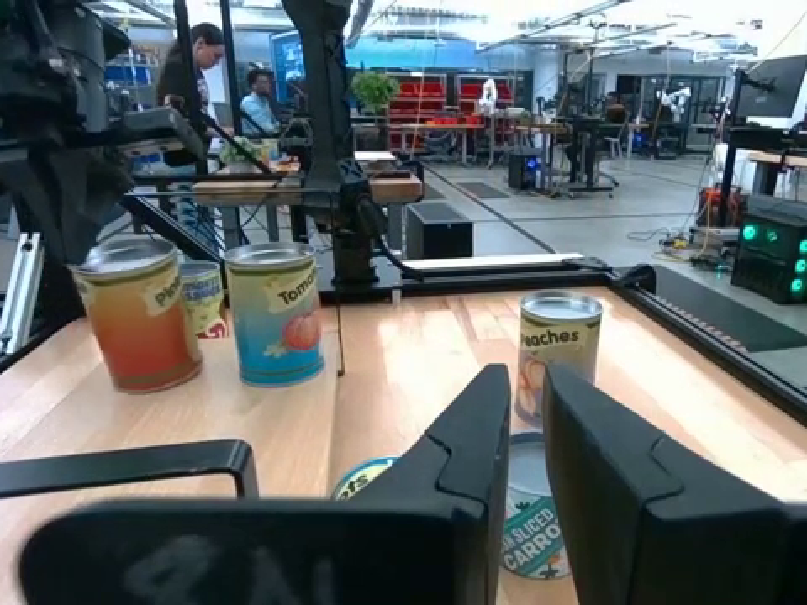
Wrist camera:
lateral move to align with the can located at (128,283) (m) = left by 0.26
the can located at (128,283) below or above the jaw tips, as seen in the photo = above
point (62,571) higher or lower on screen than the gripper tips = lower
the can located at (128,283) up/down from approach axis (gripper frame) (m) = down by 0.07
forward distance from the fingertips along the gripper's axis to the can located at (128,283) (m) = 0.26
